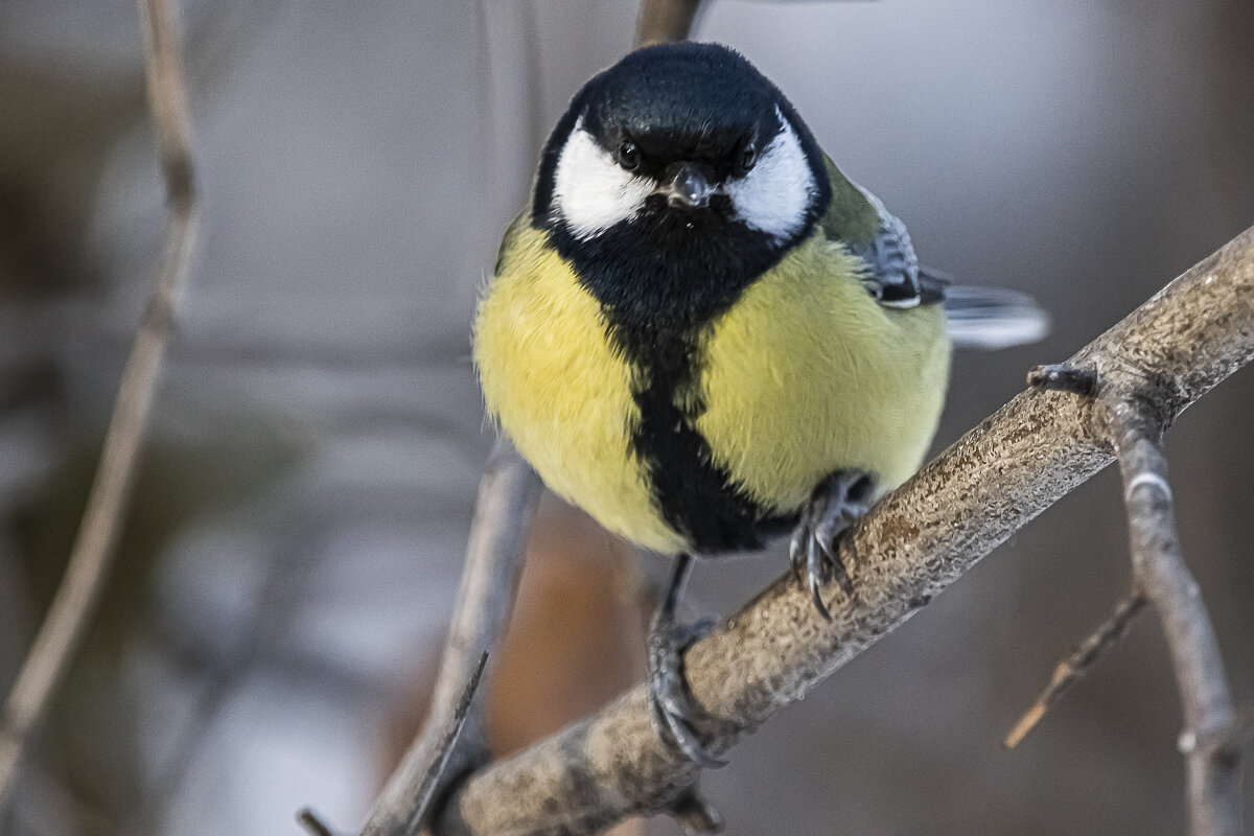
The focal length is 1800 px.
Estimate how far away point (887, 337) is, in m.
0.247
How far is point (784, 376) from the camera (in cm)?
23.5
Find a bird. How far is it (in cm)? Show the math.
Location: (714, 332)
Endpoints: (658, 46), (719, 764)
Apparent size = √((719 - 658)² + (764 - 46)²) = 721 px
Actual size ≈ 9.7 cm
Depth = focal length × actual size / apparent size = 1800 × 9.7 / 721 = 24.2 cm
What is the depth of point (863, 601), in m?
0.228
